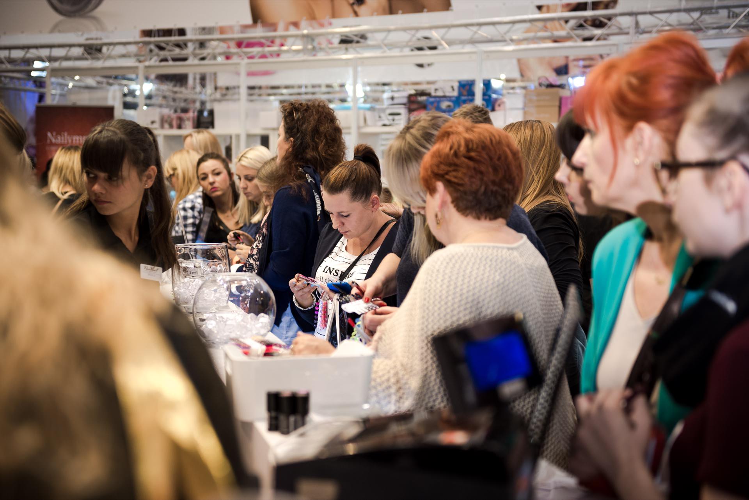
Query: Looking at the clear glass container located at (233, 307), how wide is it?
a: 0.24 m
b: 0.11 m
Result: a
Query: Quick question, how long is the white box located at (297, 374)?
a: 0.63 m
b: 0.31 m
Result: b
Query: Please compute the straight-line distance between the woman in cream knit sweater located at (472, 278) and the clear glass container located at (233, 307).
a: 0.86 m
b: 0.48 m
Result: a
